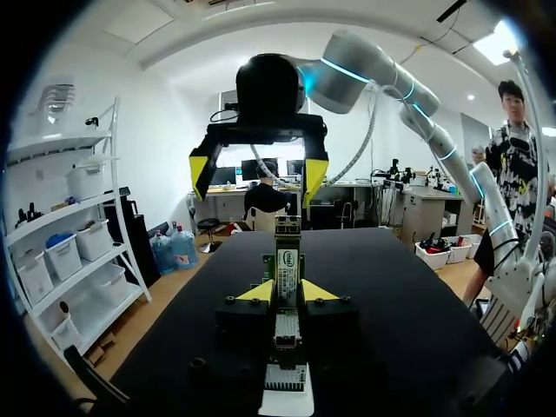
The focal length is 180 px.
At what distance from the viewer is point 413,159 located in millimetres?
2611

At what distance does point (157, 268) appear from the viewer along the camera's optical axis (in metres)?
1.542

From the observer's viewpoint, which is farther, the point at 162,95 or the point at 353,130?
the point at 353,130

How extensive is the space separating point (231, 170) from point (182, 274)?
1.998 meters

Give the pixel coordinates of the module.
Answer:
(287, 261)

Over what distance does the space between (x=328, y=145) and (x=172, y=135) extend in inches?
97.69

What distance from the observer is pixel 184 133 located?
2407 millimetres

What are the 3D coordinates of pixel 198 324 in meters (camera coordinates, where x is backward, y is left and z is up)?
(-0.281, 0.174, -0.221)

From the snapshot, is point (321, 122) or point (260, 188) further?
point (260, 188)

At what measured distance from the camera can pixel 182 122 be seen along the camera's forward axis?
2.296m

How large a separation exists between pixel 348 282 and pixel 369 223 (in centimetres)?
245.5

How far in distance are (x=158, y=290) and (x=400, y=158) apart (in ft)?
12.743

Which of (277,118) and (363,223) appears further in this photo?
(363,223)

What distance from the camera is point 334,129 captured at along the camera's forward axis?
2770 mm

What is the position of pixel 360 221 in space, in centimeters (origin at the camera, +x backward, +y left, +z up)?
(-272.6, -116.0, -13.6)

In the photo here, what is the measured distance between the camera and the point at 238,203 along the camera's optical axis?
10.323 ft

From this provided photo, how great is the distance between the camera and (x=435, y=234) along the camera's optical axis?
1.561 metres

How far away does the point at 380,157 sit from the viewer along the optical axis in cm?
273.8
